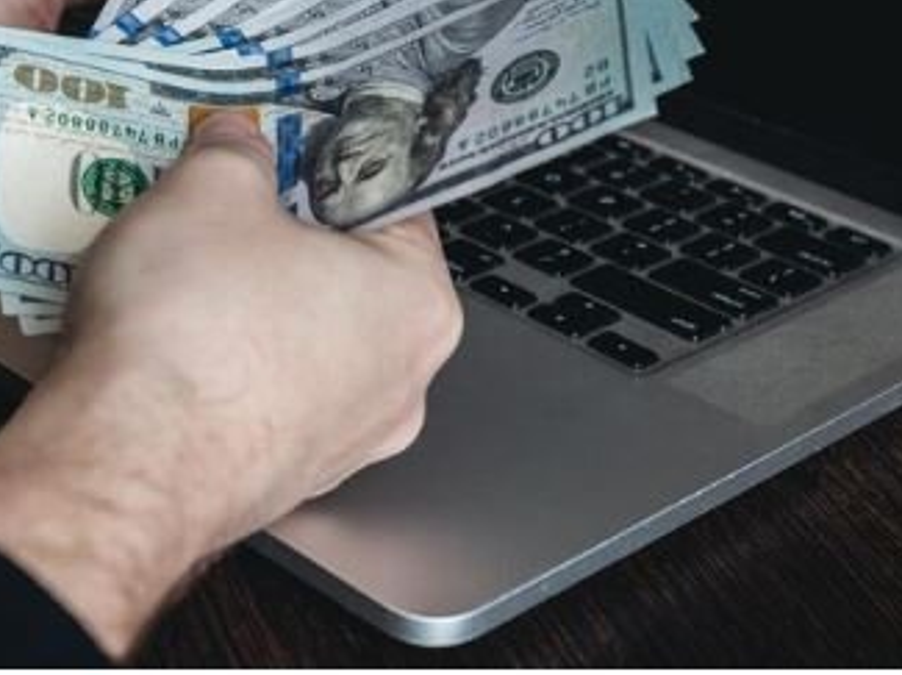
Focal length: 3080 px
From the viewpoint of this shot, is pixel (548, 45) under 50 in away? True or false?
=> True
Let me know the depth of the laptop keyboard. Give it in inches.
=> 30.0
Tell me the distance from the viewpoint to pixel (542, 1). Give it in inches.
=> 27.5
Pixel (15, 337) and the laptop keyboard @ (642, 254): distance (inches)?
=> 6.4
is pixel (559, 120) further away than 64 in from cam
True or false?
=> False
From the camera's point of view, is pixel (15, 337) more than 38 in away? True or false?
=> False
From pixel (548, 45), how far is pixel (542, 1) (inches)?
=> 0.4
